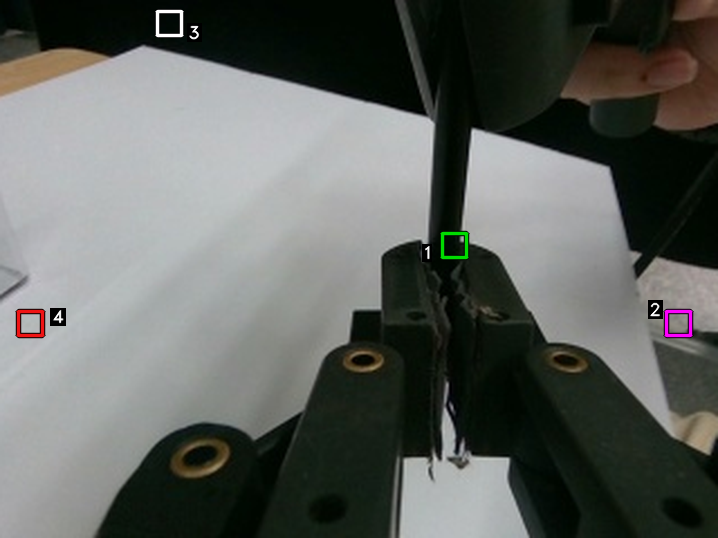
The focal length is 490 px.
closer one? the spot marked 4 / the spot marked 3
The spot marked 4.
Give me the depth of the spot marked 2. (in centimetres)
130.4 cm.
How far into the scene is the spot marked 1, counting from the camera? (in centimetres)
9.9 cm.
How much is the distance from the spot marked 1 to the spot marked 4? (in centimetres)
21.8 cm.
